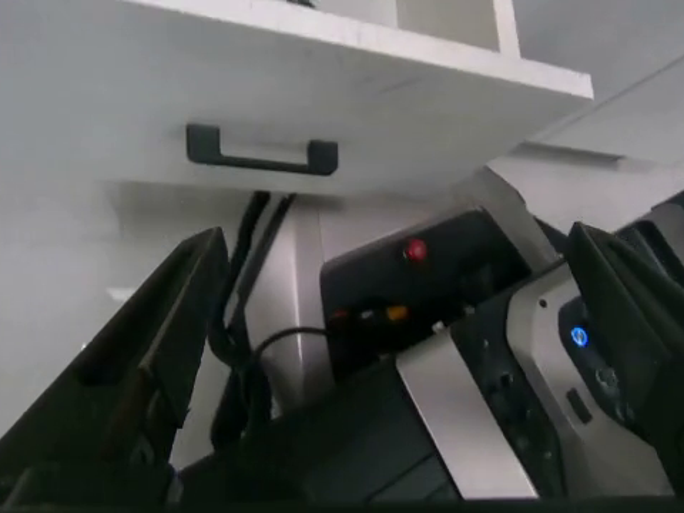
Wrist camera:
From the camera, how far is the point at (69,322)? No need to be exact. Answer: 67 cm.
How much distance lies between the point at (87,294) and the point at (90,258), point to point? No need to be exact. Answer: 5 cm.
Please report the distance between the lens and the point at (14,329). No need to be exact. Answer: 65 cm.
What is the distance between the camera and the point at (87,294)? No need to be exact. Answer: 68 cm.
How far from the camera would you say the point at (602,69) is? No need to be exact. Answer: 67 cm.
